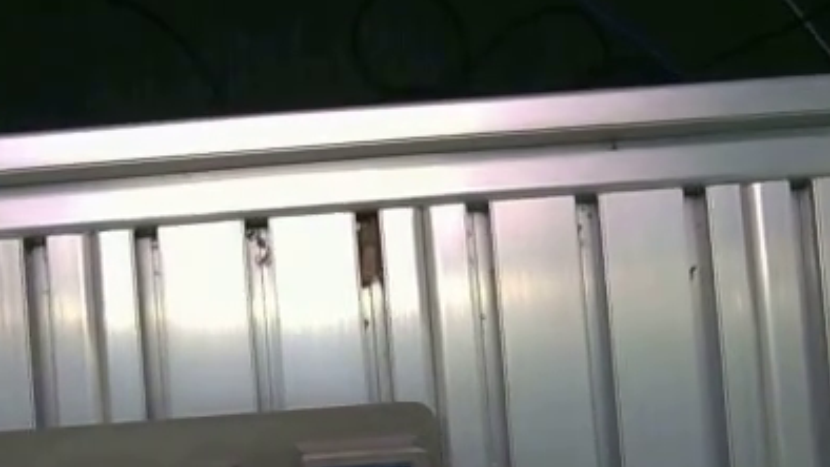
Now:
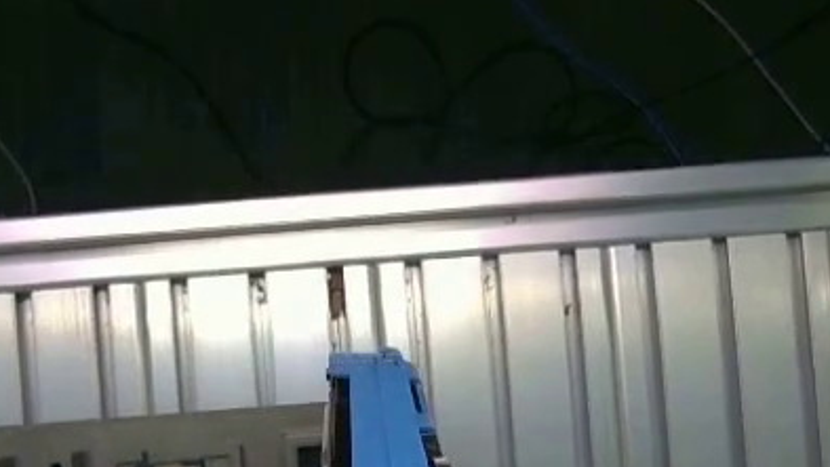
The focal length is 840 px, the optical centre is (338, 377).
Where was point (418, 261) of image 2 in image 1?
[484, 204]
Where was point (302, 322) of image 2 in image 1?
[321, 293]
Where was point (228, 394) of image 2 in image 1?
[216, 394]
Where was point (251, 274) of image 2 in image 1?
[249, 221]
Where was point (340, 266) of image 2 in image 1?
[374, 210]
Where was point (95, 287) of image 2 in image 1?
[28, 240]
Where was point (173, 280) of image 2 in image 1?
[138, 231]
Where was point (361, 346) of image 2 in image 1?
[404, 324]
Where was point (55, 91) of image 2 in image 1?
[33, 59]
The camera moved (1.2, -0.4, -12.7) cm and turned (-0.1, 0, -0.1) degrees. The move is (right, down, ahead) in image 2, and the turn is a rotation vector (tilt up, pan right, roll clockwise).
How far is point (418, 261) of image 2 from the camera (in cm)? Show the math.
In image 1: (484, 204)
Lens distortion: small
With the camera's turn undone = (484, 204) rotated by (0.1, 0, 0.1) degrees = (484, 203)
Shift in x = 484 - 418 = 66 px
Pixels from centre = 484 - 338 = 146 px
Depth = (focal length * move right - pixels from centre * move ahead) / shift = (840 * 1.2 - 146 * (-12.7)) / 66 = (1008 - (-1854.2)) / 66 = 2862.2 / 66 = 43.4 cm
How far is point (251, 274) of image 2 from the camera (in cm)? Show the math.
In image 1: (249, 221)
Lens distortion: small
With the camera's turn undone = (249, 221) rotated by (0.1, 0, 0.1) degrees = (249, 219)
Shift in y = 219 - 274 = -55 px
Pixels from centre = 219 - 377 = -158 px
Depth = (focal length * move down - pixels from centre * move ahead) / shift = (840 * (-0.4) - (-158) * (-12.7)) / (-55) = (-336 - 2006.6) / (-55) = -2342.6 / (-55) = 42.6 cm
